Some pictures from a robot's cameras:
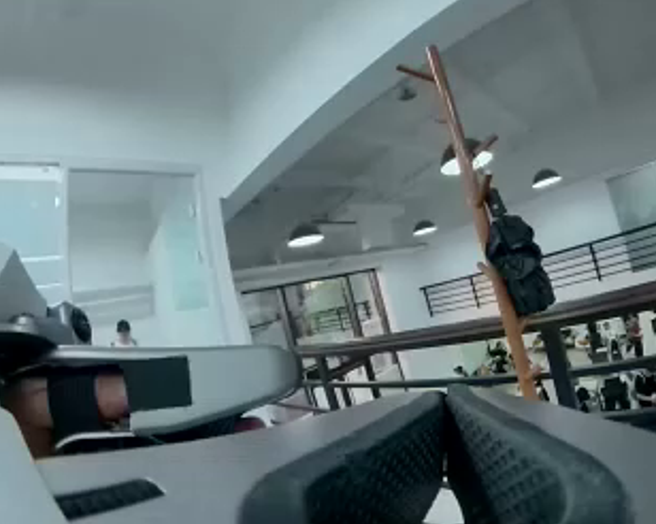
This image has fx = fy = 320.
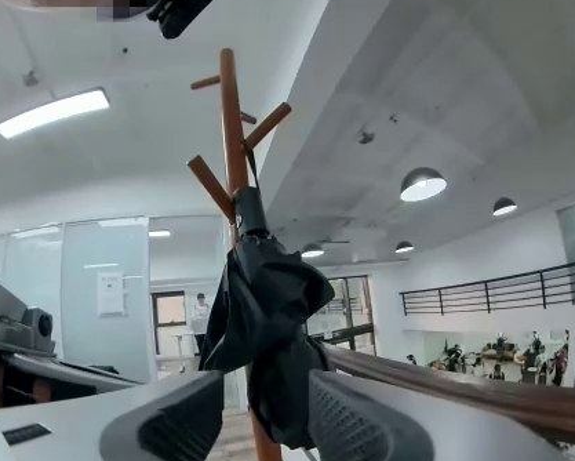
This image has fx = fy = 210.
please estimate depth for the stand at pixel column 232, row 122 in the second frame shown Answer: around 0.32 meters
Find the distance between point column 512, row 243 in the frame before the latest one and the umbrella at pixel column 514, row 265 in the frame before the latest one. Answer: around 0.04 meters
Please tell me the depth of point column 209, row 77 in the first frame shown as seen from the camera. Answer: around 2.68 meters
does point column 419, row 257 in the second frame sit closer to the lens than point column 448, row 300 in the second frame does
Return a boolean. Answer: false
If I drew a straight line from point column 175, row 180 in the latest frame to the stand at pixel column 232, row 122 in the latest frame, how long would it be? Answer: around 2.60 meters
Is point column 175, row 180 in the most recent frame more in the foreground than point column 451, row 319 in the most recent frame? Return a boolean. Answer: true
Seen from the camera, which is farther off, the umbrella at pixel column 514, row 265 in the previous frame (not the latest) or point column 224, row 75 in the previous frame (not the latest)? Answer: point column 224, row 75 in the previous frame (not the latest)
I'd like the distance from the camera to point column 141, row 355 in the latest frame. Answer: around 1.69 meters
